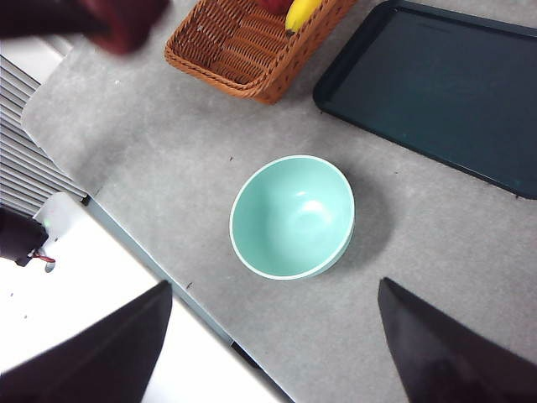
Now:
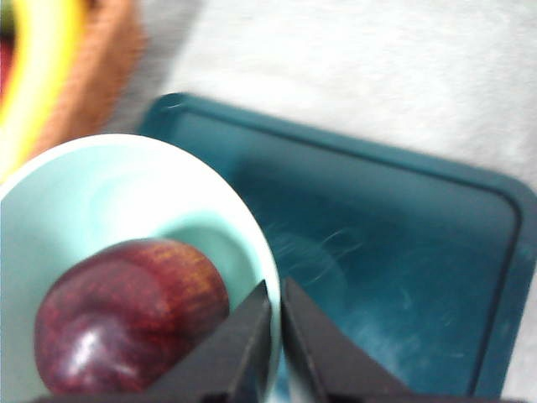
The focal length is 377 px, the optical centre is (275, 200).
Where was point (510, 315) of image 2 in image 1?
out of view
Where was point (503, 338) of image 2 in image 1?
out of view
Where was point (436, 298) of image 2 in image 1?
out of view
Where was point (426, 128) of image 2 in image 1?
out of view
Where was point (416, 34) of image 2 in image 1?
out of view
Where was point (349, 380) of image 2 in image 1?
on the gripper
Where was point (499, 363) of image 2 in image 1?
out of view
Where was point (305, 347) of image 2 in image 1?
on the gripper
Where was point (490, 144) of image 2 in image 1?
out of view
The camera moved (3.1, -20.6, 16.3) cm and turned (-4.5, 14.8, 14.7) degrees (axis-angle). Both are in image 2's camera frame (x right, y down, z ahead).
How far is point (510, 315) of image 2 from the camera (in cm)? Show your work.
Same point in image 1: out of view, so can't triangulate
Depth by eye ≈ 20.0 cm
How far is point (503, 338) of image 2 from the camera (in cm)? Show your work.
Same point in image 1: out of view, so can't triangulate
Depth by eye ≈ 19.8 cm
